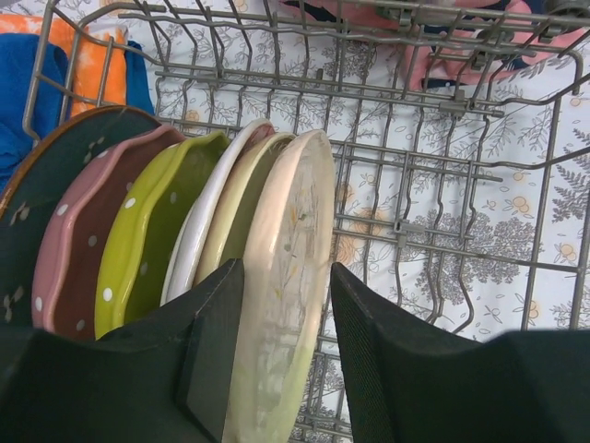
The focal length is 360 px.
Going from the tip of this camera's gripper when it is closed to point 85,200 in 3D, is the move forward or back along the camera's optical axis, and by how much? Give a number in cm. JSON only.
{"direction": "forward", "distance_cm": 2.9}

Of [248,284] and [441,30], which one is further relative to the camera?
[441,30]

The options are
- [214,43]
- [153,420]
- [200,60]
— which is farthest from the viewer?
[200,60]

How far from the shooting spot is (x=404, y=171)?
1.099 ft

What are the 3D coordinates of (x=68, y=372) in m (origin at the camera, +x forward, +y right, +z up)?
(0.038, -0.024, -0.016)

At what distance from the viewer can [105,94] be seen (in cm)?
33.7

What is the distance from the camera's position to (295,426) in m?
0.341

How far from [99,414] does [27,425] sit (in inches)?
0.51

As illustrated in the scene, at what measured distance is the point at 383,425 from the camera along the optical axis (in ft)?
0.233

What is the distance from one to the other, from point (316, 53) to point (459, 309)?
0.930 feet

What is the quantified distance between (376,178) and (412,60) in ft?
0.349

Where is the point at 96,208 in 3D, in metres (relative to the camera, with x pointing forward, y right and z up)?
(0.184, -0.098, 0.009)

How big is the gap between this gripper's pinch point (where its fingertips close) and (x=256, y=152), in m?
0.065

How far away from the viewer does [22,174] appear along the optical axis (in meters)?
0.166

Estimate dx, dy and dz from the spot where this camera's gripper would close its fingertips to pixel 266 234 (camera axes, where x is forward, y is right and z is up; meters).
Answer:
(0.005, -0.008, 0.014)

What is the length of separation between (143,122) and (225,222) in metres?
0.130

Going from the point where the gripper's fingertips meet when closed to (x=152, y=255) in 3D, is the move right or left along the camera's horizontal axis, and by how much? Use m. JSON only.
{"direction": "left", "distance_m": 0.065}

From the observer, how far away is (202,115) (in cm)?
36.8

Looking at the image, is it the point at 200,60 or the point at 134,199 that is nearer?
the point at 134,199

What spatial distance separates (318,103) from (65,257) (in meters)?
0.267

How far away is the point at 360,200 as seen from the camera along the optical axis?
350 millimetres

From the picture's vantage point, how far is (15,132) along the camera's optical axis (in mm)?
293

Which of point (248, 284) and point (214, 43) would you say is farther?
point (214, 43)

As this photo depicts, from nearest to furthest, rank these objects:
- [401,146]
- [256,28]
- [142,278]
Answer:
[142,278] → [256,28] → [401,146]

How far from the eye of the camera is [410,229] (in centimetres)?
33.6

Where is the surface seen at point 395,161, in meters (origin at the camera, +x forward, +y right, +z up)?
(0.347, 0.104, 0.061)

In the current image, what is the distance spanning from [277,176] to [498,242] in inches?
10.41
